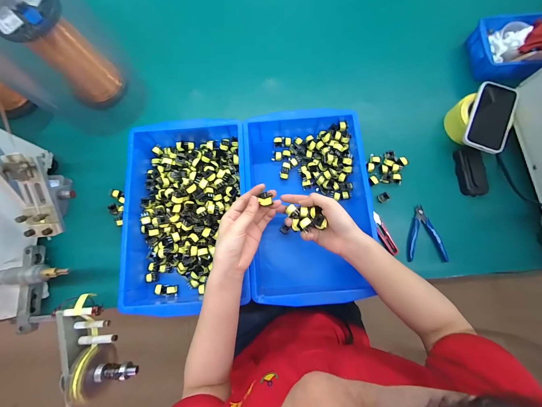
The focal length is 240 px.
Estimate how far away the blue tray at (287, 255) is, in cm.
48.7
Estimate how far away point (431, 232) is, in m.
0.50
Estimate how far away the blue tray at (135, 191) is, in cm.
47.8
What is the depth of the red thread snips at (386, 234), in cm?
51.3
